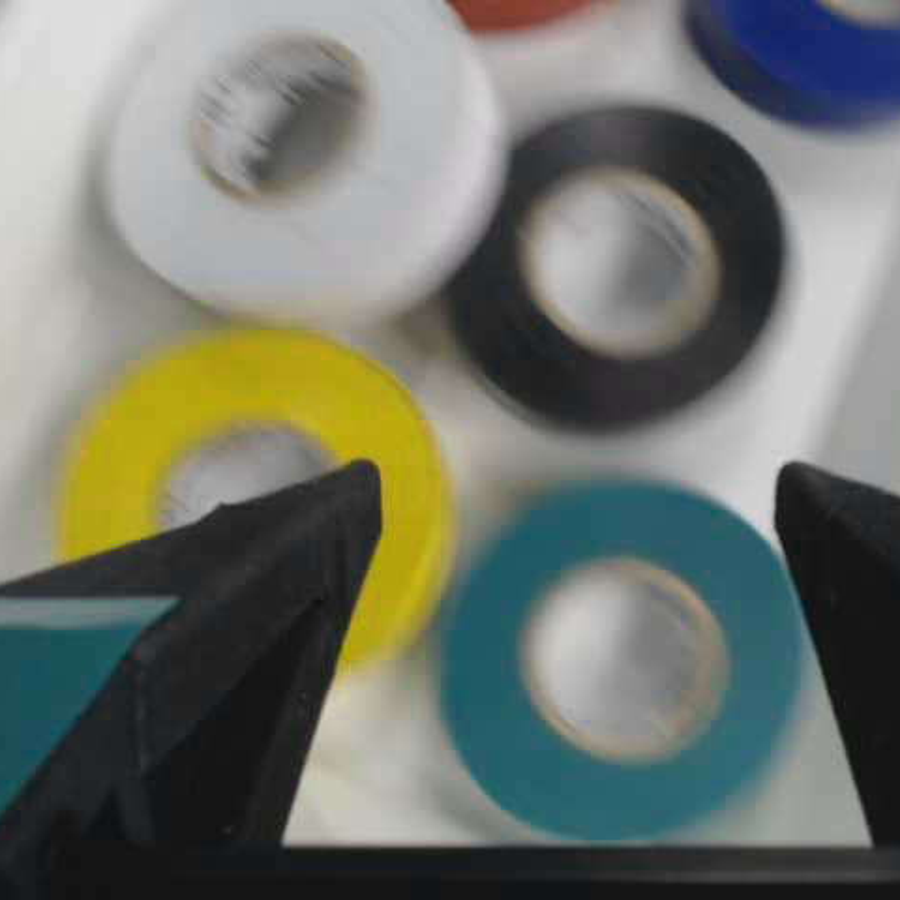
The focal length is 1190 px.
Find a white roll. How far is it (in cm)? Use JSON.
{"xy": [299, 149], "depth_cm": 25.7}
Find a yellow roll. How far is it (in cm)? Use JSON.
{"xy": [240, 467], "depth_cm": 24.6}
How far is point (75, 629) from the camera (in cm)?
9.9
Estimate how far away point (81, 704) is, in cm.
9.2
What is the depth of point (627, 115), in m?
0.245
